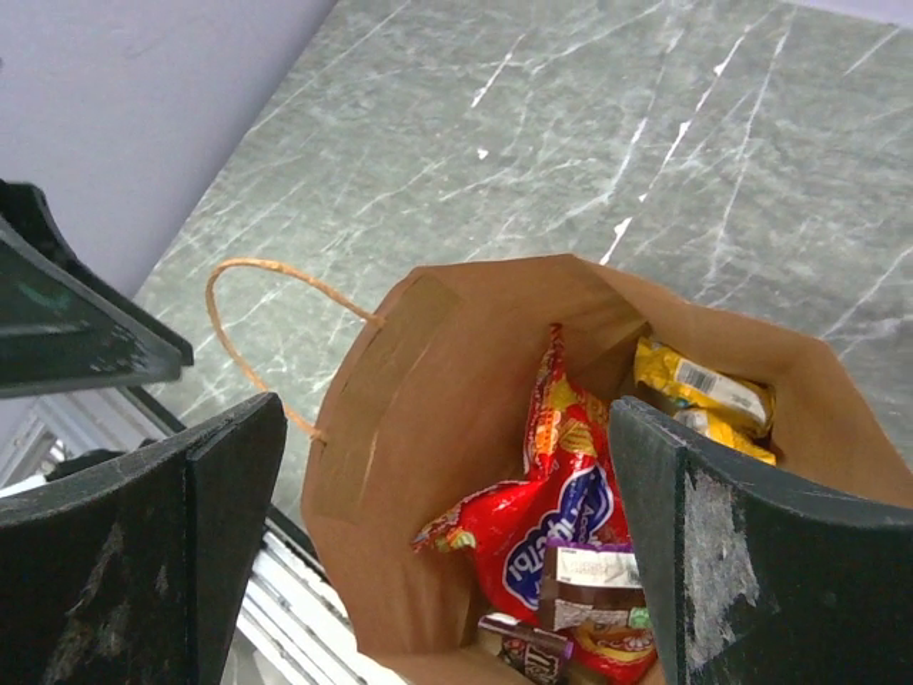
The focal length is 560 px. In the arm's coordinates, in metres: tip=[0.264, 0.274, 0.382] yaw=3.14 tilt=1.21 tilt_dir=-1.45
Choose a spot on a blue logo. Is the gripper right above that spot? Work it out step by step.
Blue logo: at (571, 515)
Going straight down, the gripper lands at: (579, 472)
Offset right in the picture ≈ -0.008 m
Offset up in the picture ≈ -0.028 m
Picture right, in the arm's axes = (cos(yaw), sin(yaw)) = (cos(3.14), sin(3.14)) = (-1.000, 0.002)
Picture up, in the arm's axes = (-sin(yaw), cos(yaw)) = (-0.002, -1.000)
Move = offset right × picture right + offset up × picture up = -0.008 × (-1.000, 0.002) + (-0.028) × (-0.002, -1.000) = (0.008, 0.028) m
Goal = tip + move = (0.264, 0.274) + (0.008, 0.028) = (0.272, 0.302) m
Length of the move = √(0.008² + 0.028²) = 0.029 m
Lined up (within 0.02 m)? 0.029 ≥ 0.02, so no
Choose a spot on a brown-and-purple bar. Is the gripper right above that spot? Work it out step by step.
Brown-and-purple bar: at (592, 582)
Going straight down, the gripper lands at: (579, 472)
Offset right in the picture ≈ 0.006 m
Offset up in the picture ≈ -0.068 m
Picture right, in the arm's axes = (cos(yaw), sin(yaw)) = (cos(3.14), sin(3.14)) = (-1.000, 0.002)
Picture up, in the arm's axes = (-sin(yaw), cos(yaw)) = (-0.002, -1.000)
Move = offset right × picture right + offset up × picture up = 0.006 × (-1.000, 0.002) + (-0.068) × (-0.002, -1.000) = (-0.006, 0.068) m
Goal = tip + move = (0.264, 0.274) + (-0.006, 0.068) = (0.258, 0.342) m
Length of the move = √((-0.006)² + 0.068²) = 0.068 m
Lined up (within 0.02 m)? 0.068 ≥ 0.02, so no
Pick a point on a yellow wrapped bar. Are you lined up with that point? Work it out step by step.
Yellow wrapped bar: at (702, 390)
Going straight down, the gripper lands at: (579, 472)
Offset right in the picture ≈ 0.089 m
Offset up in the picture ≈ 0.063 m
Picture right, in the arm's axes = (cos(yaw), sin(yaw)) = (cos(3.14), sin(3.14)) = (-1.000, 0.002)
Picture up, in the arm's axes = (-sin(yaw), cos(yaw)) = (-0.002, -1.000)
Move = offset right × picture right + offset up × picture up = 0.089 × (-1.000, 0.002) + 0.063 × (-0.002, -1.000) = (-0.089, -0.063) m
Goal = tip + move = (0.264, 0.274) + (-0.089, -0.063) = (0.175, 0.211) m
Length of the move = √((-0.089)² + (-0.063)²) = 0.109 m
Lined up (within 0.02 m)? 0.109 ≥ 0.02, so no
